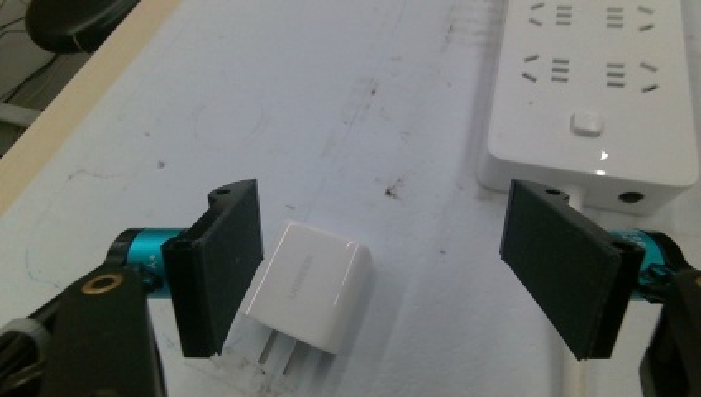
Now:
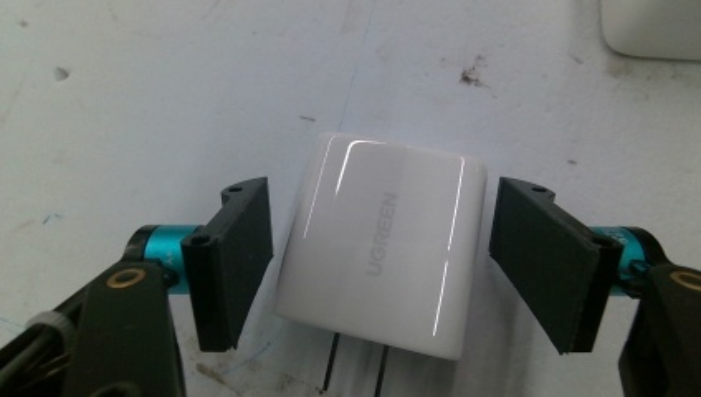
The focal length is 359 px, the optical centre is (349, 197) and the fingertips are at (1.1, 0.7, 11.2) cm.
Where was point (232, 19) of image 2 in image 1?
[260, 141]
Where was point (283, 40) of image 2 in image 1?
[286, 157]
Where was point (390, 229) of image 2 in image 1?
[305, 275]
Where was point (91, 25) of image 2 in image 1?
[182, 138]
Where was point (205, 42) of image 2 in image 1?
[242, 154]
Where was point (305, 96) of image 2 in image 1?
[291, 193]
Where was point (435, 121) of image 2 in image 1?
[364, 217]
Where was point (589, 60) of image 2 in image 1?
[467, 188]
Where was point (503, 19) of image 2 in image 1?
[419, 156]
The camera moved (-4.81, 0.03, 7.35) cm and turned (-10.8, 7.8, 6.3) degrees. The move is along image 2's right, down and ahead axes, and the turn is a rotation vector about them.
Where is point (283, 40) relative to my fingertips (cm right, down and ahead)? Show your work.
Match in image 1: (286, 157)
Lens distortion: small
With the camera's turn undone = (286, 157) rotated by (10.8, -7.8, -6.3) degrees = (222, 94)
Shift in x = 222 - 283 = -61 px
Pixels from centre = 222 - 349 = -127 px
Depth = (focal length · move right - pixels from centre · move ahead) / shift = (359 · (-4.81) - (-127) · 7.35) / (-61) = (-1726.79 - (-933.45)) / (-61) = -793.34 / (-61) = 13.0 cm
Right of the camera = (x - centre x) · depth / focal length = (283 - 349) · 13.0 / 359 = -2.4 cm
Down from the camera = (y - centre y) · depth / focal length = (40 - 197) · 13.0 / 359 = -5.7 cm
Offset = (right, down, depth) - fingertips = (-2.4, -5.7, 13.0) - (1.1, 0.7, 11.2) = (-3.5, -6.4, 1.8) cm
Between the fingers? no
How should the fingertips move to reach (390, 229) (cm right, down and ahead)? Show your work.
Match in image 1: (305, 275)
Lens distortion: small
With the camera's turn undone = (305, 275) rotated by (10.8, -7.8, -6.3) degrees = (261, 214)
Shift in x = 261 - 390 = -129 px
Pixels from centre = 261 - 349 = -88 px
Depth = (focal length · move right - pixels from centre · move ahead) / shift = (359 · (-4.81) - (-88) · 7.35) / (-129) = (-1726.79 - (-646.8)) / (-129) = -1079.99 / (-129) = 8.4 cm
Right of the camera = (x - centre x) · depth / focal length = (390 - 349) · 8.4 / 359 = 1.0 cm
Down from the camera = (y - centre y) · depth / focal length = (229 - 197) · 8.4 / 359 = 0.7 cm
Offset = (right, down, depth) - fingertips = (1.0, 0.7, 8.4) - (1.1, 0.7, 11.2) = (-0.1, 0.0, -2.8) cm
Between the fingers? maybe
